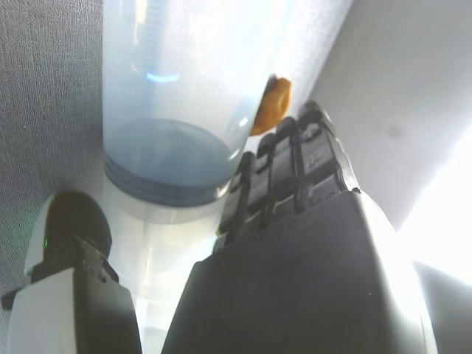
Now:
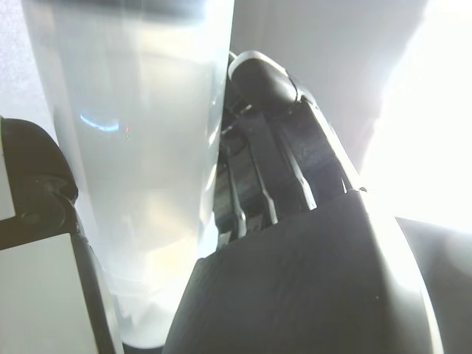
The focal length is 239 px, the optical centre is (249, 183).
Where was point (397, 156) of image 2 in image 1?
[446, 215]
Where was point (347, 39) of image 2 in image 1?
[426, 94]
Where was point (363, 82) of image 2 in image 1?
[430, 138]
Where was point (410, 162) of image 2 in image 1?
[457, 223]
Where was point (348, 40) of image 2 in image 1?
[427, 95]
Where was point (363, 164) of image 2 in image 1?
[409, 217]
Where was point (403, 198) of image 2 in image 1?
[440, 257]
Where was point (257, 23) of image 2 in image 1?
[339, 61]
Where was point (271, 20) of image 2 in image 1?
[354, 61]
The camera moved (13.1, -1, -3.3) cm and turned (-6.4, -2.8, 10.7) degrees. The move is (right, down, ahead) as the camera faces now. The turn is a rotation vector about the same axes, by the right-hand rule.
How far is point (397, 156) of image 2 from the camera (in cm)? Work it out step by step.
Match in image 1: (446, 215)
Lens distortion: small
With the camera's turn undone = (446, 215) rotated by (6.4, 2.8, -10.7) degrees = (467, 149)
Disparity in x = 467 - 397 = 70 px
Pixels from centre = 467 - 249 = 218 px
Depth = (focal length * move right - pixels from centre * move ahead) / disparity = (239 * 13.1 - 218 * (-3.3)) / 70 = (3130.9 - (-719.4)) / 70 = 3850.3 / 70 = 55.0 cm
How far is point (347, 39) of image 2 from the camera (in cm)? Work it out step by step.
Match in image 1: (426, 94)
Lens distortion: small
With the camera's turn undone = (426, 94) rotated by (6.4, 2.8, -10.7) degrees = (432, 22)
Disparity in x = 432 - 347 = 85 px
Pixels from centre = 432 - 249 = 183 px
Depth = (focal length * move right - pixels from centre * move ahead) / disparity = (239 * 13.1 - 183 * (-3.3)) / 85 = (3130.9 - (-603.9)) / 85 = 3734.8 / 85 = 43.9 cm
